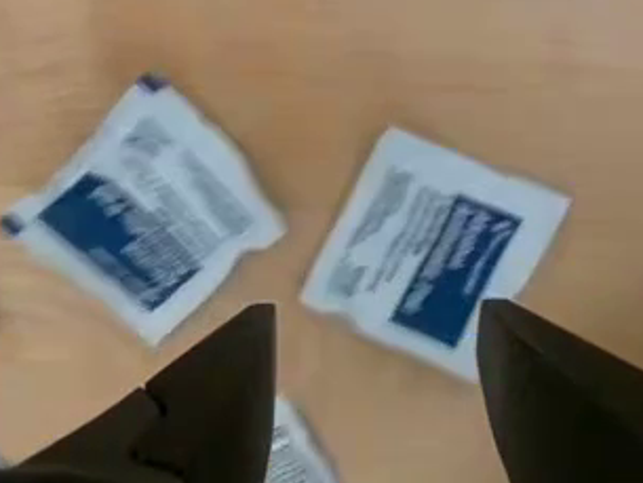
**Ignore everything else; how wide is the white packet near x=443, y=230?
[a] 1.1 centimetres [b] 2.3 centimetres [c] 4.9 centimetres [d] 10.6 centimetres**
c

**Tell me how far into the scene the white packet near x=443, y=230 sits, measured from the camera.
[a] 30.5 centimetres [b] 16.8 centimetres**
b

